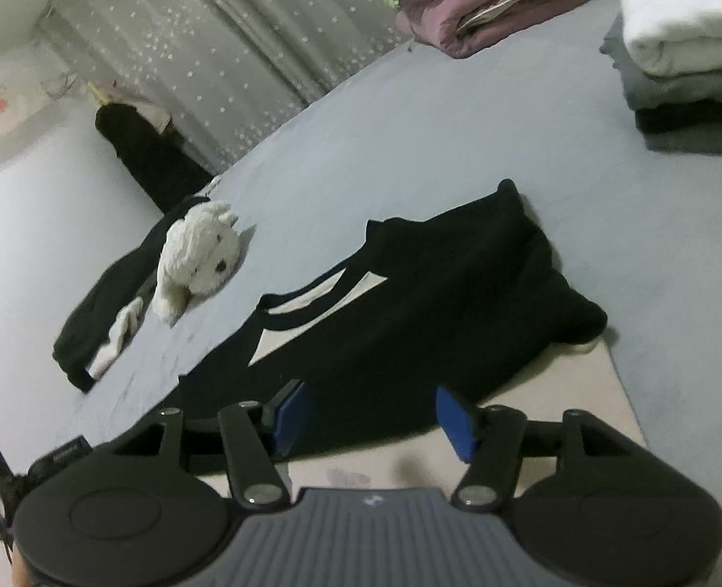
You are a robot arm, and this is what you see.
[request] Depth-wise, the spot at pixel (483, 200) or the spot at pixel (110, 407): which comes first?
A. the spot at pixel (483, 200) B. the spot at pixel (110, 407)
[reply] A
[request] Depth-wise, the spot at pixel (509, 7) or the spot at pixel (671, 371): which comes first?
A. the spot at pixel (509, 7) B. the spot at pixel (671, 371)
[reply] B
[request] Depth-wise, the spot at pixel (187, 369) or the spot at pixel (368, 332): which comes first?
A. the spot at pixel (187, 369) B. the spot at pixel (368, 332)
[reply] B
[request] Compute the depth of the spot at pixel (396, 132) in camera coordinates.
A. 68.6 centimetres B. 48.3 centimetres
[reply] B
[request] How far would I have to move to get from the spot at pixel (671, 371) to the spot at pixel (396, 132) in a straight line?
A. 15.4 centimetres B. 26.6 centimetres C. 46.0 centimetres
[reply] C
